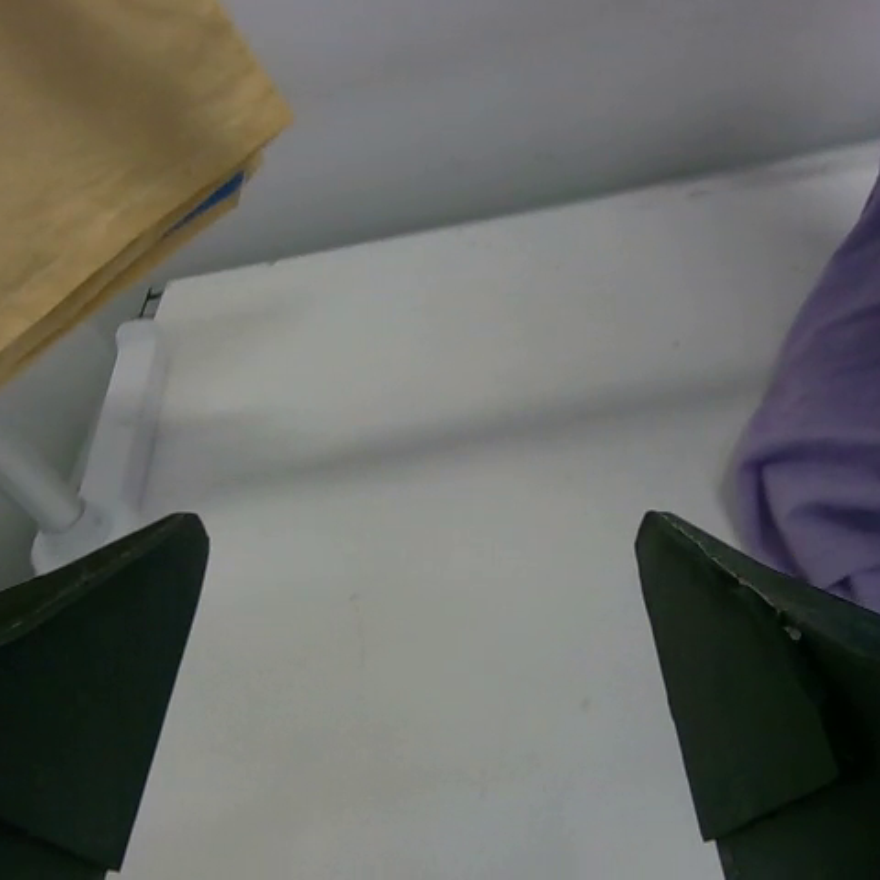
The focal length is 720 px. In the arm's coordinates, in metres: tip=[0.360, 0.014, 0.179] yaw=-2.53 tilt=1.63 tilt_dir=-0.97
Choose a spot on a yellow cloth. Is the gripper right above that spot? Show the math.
Yellow cloth: at (39, 138)
Spot straight below the gripper: (527, 794)
Error right in the picture ≈ -0.114 m
Error up in the picture ≈ 0.136 m
Picture right, in the arm's axes = (cos(yaw), sin(yaw)) = (cos(-2.53), sin(-2.53)) = (-0.819, -0.574)
Picture up, in the arm's axes = (-sin(yaw), cos(yaw)) = (0.574, -0.819)
Move = error right · picture right + error up · picture up = -0.114 · (-0.819, -0.574) + 0.136 · (0.574, -0.819) = (0.171, -0.046) m
Goal = tip + move = (0.360, 0.014) + (0.171, -0.046) = (0.531, -0.032) m
Length of the move = √(0.171² + (-0.046)²) = 0.177 m
Lined up (within 0.02 m)? 0.177 ≥ 0.02, so no
